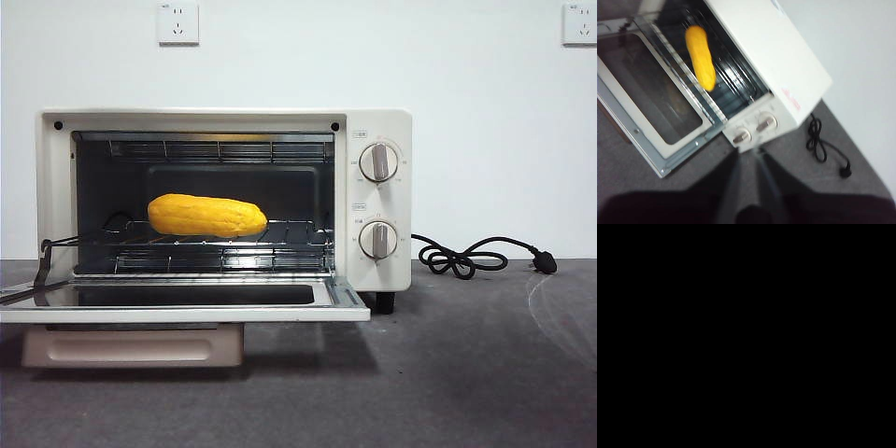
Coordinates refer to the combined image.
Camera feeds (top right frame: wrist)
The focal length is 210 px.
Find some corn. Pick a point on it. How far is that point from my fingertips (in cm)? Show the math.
Where the fingertips would meet: pixel (750, 152), depth: about 13.4 cm
Corn: pixel (701, 56), depth: about 39.3 cm
Ahead = object depth - fingertip depth = 39.3 - 13.4 = 25.9 cm
Right of the fingertips: about -9.2 cm
Down from the fingertips: about -12.7 cm
Distance = sqrt(ahead^2 + right^2 + down^2) = sqrt(25.9^2 + (-9.2)^2 + (-12.7)^2) = 30.3 cm
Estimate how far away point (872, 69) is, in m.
0.695
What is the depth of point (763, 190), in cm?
10.5
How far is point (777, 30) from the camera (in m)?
0.417
